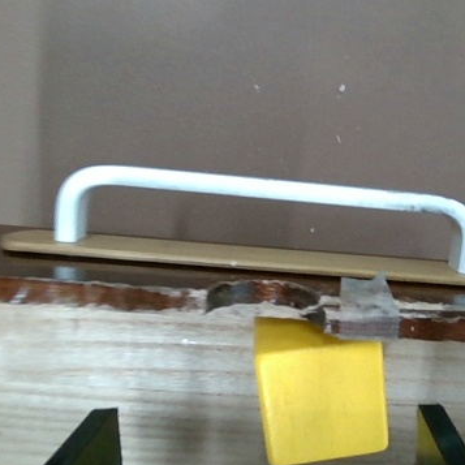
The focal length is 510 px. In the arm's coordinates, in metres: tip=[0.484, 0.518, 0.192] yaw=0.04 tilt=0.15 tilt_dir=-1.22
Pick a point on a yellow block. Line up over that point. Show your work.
Yellow block: at (321, 382)
Spot straight below the gripper: (270, 375)
Gap right in the picture ≈ 0.020 m
Gap up in the picture ≈ -0.004 m
Picture right, in the arm's axes = (cos(yaw), sin(yaw)) = (cos(0.04), sin(0.04)) = (0.999, 0.040)
Picture up, in the arm's axes = (-sin(yaw), cos(yaw)) = (-0.040, 0.999)
Move = gap right × picture right + gap up × picture up = 0.020 × (0.999, 0.040) + (-0.004) × (-0.040, 0.999) = (0.020, -0.003) m
Goal = tip + move = (0.484, 0.518) + (0.020, -0.003) = (0.504, 0.515) m
Distance to move = √(0.020² + (-0.003)²) = 0.02022 m
Already lined up (within 0.02 m)? 0.02022 ≥ 0.02, so no
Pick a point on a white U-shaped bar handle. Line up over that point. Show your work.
White U-shaped bar handle: at (74, 190)
Spot straight below the gripper: (270, 375)
Gap right in the picture ≈ -0.070 m
Gap up in the picture ≈ 0.068 m
Picture right, in the arm's axes = (cos(yaw), sin(yaw)) = (cos(0.04), sin(0.04)) = (0.999, 0.040)
Picture up, in the arm's axes = (-sin(yaw), cos(yaw)) = (-0.040, 0.999)
Move = gap right × picture right + gap up × picture up = -0.070 × (0.999, 0.040) + 0.068 × (-0.040, 0.999) = (-0.073, 0.065) m
Goal = tip + move = (0.484, 0.518) + (-0.073, 0.065) = (0.411, 0.583) m
Distance to move = √((-0.073)² + 0.065²) = 0.098 m
Already lined up (within 0.02 m)? 0.098 ≥ 0.02, so no
